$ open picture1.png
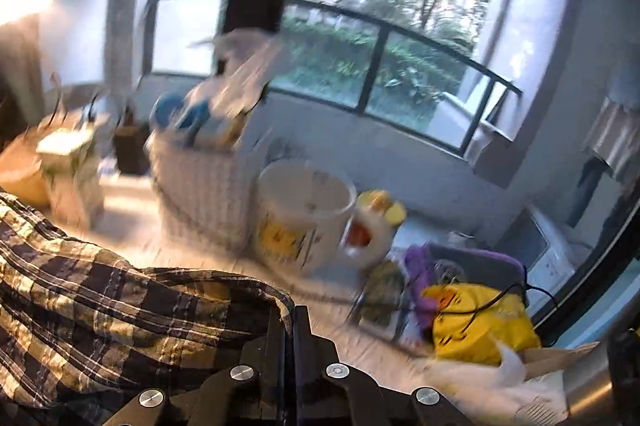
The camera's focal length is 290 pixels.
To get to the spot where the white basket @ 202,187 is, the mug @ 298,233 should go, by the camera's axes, 86 mm left, 41 mm up and 17 mm back.
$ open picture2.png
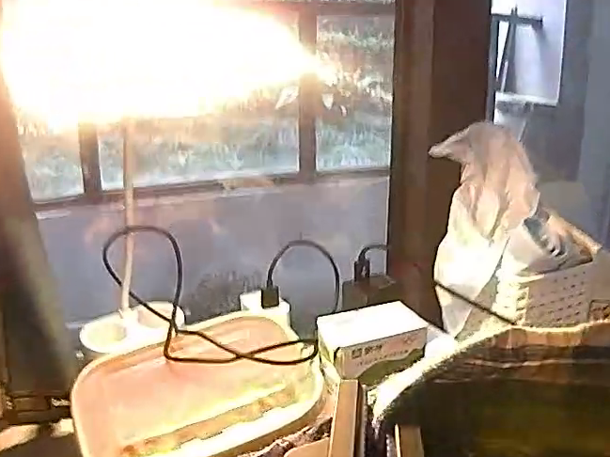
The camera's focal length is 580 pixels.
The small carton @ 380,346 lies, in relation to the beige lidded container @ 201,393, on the right side of it in the image.
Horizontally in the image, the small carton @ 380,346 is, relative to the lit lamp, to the right.
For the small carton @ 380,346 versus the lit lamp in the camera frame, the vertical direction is down.
